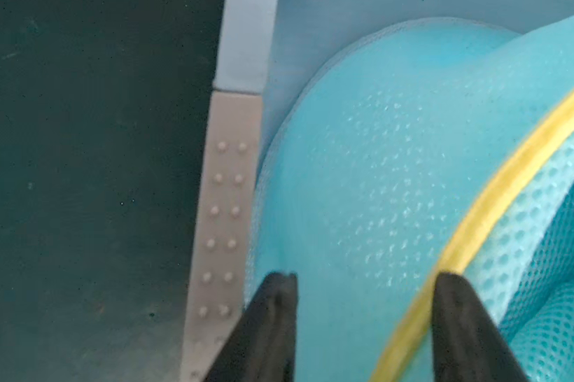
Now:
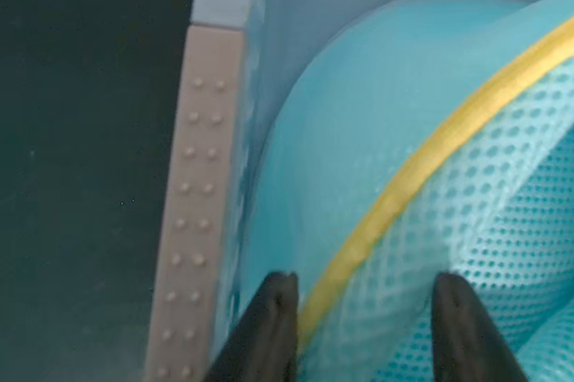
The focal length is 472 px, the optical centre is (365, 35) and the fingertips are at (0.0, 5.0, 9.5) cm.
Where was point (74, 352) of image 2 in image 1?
[75, 376]
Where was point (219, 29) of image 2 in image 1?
[240, 94]
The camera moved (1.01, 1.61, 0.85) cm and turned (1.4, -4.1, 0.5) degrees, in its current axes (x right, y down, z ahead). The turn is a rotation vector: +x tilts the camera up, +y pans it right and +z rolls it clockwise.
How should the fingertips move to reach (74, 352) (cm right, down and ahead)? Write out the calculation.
In image 1: (75, 376)
Lens distortion: small
With the camera's turn undone = (75, 376) rotated by (-1.4, 4.1, -0.5) degrees = (118, 382)
Disparity in x = 118 − 74 = 44 px
Pixels from centre = 118 − 365 = -247 px
Depth = (focal length × move right − pixels from centre × move ahead) / disparity = (472 × 1.01 − (-247) × 0.85) / 44 = (476.72 − (-209.95)) / 44 = 686.67 / 44 = 15.6 cm
Right of the camera ≈ -9.6 cm
Down from the camera ≈ 9.8 cm
Offset = (right, down, depth) − fingertips = (-9.6, 9.8, 15.6) − (0.0, 5.0, 9.5) = (-9.6, 4.8, 6.1) cm
Would closing now pinch that exact spot? no
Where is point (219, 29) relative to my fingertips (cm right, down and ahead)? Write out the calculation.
In image 1: (240, 94)
Lens distortion: small
With the camera's turn undone = (240, 94) rotated by (-1.4, 4.1, -0.5) degrees = (276, 106)
Disparity in y = 106 − 29 = 77 px
Pixels from centre = 106 − 35 = 71 px
Depth = (focal length × move down − pixels from centre × move ahead) / disparity = (472 × 1.61 − 71 × 0.85) / 77 = (759.92 − 60.35) / 77 = 699.57 / 77 = 9.1 cm
Right of the camera = (x − centre x) × depth / focal length = (219 − 365) × 9.1 / 472 = -2.8 cm
Down from the camera = (y − centre y) × depth / focal length = (29 − 35) × 9.1 / 472 = -0.1 cm
Offset = (right, down, depth) − fingertips = (-2.8, -0.1, 9.1) − (0.0, 5.0, 9.5) = (-2.8, -5.1, -0.4) cm
Would closing now pinch that exact spot? no
